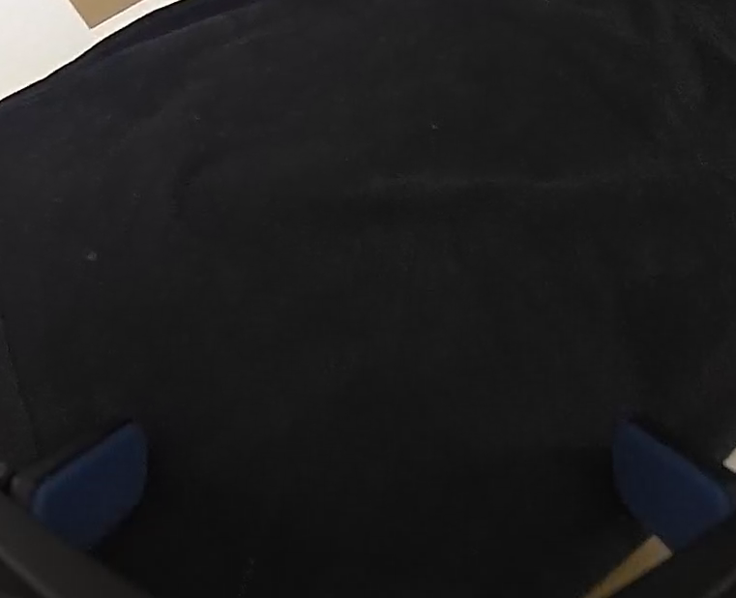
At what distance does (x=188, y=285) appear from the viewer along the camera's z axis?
17.4cm

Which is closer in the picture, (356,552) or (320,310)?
(356,552)

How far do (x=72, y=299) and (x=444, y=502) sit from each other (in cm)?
10.5

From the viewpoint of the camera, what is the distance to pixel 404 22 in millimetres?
209

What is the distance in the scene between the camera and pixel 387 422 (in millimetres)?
160

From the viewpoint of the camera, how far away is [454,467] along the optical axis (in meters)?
0.15

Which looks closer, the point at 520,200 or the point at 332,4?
the point at 520,200

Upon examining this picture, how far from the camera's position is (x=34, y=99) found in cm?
21.3

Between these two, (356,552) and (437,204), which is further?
(437,204)

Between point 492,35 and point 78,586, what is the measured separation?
0.18 meters

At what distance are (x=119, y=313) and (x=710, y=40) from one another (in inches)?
7.57

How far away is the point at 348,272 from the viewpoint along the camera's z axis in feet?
0.57

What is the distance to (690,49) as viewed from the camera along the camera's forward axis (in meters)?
0.20

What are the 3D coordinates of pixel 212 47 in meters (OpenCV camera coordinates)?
(-0.050, -0.080, 0.218)

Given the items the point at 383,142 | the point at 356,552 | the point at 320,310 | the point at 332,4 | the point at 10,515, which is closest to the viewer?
the point at 10,515

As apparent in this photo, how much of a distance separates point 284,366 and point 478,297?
0.158 feet

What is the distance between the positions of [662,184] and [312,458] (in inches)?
4.52

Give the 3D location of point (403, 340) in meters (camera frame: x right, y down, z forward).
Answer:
(0.008, 0.010, 0.168)

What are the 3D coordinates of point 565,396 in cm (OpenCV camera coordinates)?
(4.5, 2.3, 16.1)

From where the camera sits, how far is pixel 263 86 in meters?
0.21

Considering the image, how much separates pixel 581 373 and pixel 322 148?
0.09 metres

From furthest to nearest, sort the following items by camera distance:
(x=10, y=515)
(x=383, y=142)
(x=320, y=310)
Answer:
(x=383, y=142)
(x=320, y=310)
(x=10, y=515)

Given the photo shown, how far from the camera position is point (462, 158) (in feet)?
0.61
